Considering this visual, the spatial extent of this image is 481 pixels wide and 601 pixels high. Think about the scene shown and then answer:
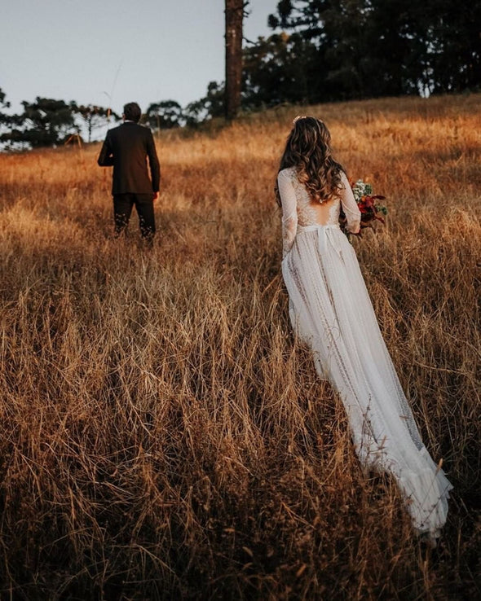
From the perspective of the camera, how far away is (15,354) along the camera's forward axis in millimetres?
3258

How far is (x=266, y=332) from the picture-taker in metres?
3.59

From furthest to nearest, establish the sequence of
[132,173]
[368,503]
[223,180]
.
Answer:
1. [223,180]
2. [132,173]
3. [368,503]

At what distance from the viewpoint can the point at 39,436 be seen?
2.51 metres

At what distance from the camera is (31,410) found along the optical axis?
105 inches

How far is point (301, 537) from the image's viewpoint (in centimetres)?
189

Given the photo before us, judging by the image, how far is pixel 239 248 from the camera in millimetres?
5188

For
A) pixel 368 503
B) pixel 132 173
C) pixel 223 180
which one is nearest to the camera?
pixel 368 503

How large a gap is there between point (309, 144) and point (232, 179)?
5.80m

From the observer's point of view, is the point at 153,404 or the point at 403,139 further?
the point at 403,139

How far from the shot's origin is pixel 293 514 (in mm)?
2041

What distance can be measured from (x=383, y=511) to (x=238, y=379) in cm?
119

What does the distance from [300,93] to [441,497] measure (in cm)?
4097

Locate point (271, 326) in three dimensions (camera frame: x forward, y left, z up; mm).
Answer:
(3650, -228, -191)

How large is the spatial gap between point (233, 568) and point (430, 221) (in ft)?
13.8

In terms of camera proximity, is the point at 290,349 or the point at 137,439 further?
the point at 290,349

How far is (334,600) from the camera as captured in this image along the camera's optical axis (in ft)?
5.78

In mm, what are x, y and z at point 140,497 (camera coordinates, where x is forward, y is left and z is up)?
(2168, 442, -875)

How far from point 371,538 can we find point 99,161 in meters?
5.91

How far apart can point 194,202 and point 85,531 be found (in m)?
6.31

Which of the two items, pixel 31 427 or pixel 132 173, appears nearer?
pixel 31 427

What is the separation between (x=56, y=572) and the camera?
188 centimetres

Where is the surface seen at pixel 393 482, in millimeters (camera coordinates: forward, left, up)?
(2365, -738, -880)
